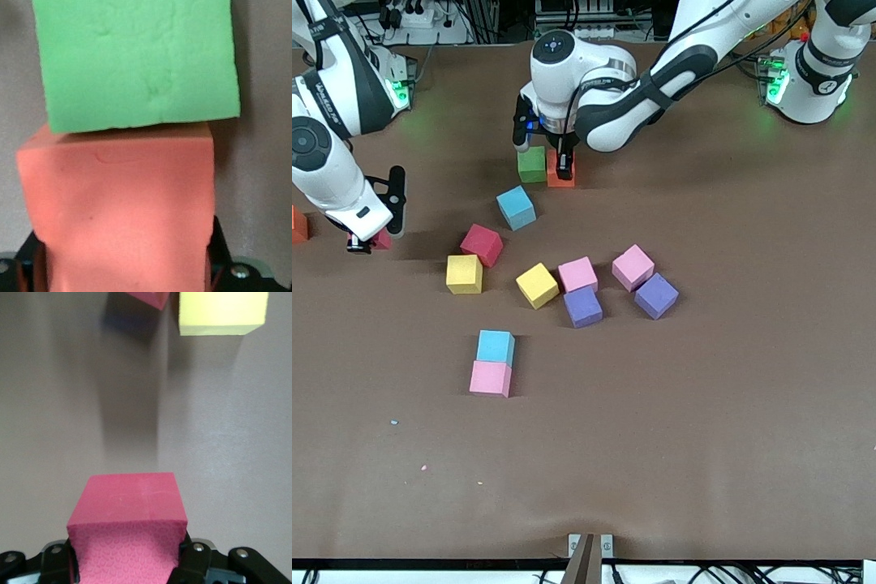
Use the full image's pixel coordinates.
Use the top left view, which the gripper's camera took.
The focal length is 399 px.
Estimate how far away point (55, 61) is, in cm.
11.7
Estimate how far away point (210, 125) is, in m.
0.18
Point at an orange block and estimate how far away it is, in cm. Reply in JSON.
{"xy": [122, 220], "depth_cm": 12.2}
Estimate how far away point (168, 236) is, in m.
0.12
